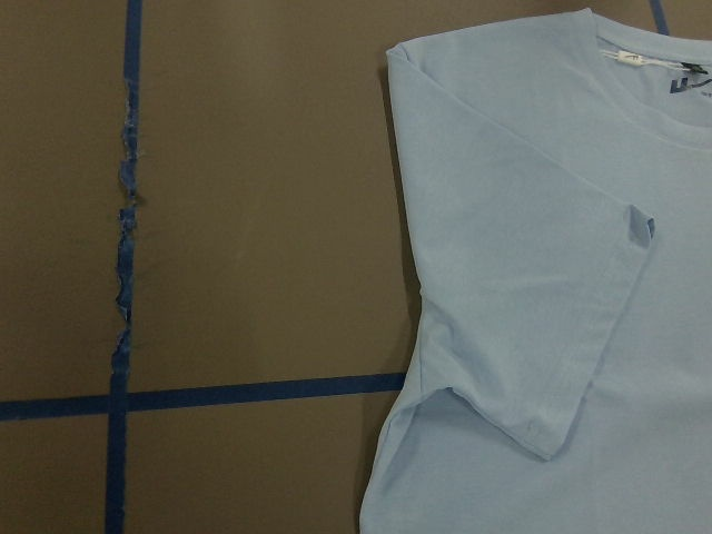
Comparing how far pixel (371, 478) and the shirt seen at (534, 279) are from the camera, the nearer is pixel (371, 478).
Depth-wise, of pixel (158, 437) and pixel (401, 65), the nearer is pixel (158, 437).
Given pixel (81, 516) and pixel (664, 80), the farther one from the lens is pixel (664, 80).
The Euclidean distance from the shirt seen at (534, 279) to pixel (28, 141) measures 33 cm.
The depth of pixel (28, 141) is 31 cm.
Seen from the camera, pixel (2, 329) lies at a depth of 28 cm.
A string stretched from pixel (371, 478) to pixel (2, 329) would measure 22 cm.
